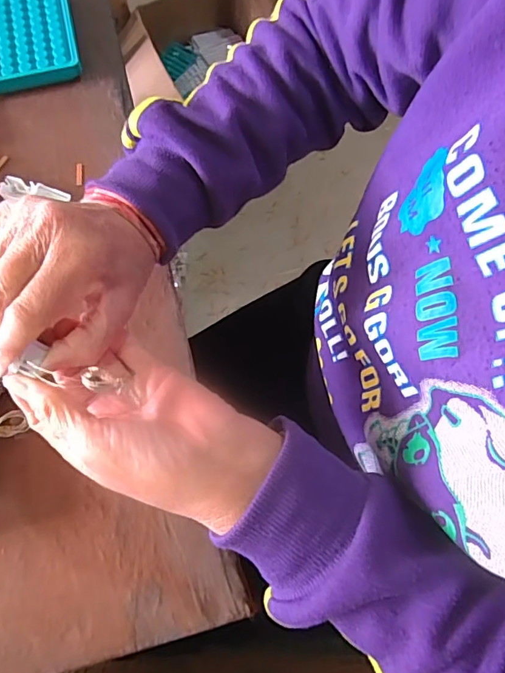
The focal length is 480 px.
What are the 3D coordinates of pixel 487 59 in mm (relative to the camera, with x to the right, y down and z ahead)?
(106, -124, 212)

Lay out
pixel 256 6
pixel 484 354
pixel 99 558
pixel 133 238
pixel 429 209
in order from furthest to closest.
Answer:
pixel 256 6 > pixel 99 558 > pixel 133 238 > pixel 429 209 > pixel 484 354

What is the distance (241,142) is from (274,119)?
0.029 metres

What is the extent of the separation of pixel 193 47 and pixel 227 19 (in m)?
0.129

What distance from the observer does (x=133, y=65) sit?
46.92 inches

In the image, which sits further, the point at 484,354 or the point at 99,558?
the point at 99,558

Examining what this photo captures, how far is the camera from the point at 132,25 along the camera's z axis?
1219 mm

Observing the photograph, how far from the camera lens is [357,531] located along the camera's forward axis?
23.4cm

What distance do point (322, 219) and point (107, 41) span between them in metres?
0.836

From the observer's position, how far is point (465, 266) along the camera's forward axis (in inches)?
9.04

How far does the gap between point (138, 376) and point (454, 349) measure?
0.565ft

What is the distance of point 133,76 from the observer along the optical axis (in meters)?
1.191

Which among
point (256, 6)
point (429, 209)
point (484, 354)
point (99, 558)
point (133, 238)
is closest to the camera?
point (484, 354)

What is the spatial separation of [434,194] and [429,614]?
0.658 ft

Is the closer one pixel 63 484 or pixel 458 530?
pixel 458 530

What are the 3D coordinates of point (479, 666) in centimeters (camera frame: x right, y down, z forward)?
(10.9, 15.9, 23.8)

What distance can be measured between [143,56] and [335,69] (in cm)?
110.9

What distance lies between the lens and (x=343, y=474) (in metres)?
0.252

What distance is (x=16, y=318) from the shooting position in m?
0.216

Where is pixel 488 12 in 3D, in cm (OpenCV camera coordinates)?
(10.0, -13.7, 19.9)

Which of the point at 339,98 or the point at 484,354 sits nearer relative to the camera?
the point at 484,354

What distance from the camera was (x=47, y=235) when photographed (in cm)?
22.3

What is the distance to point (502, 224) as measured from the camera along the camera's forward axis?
207 mm
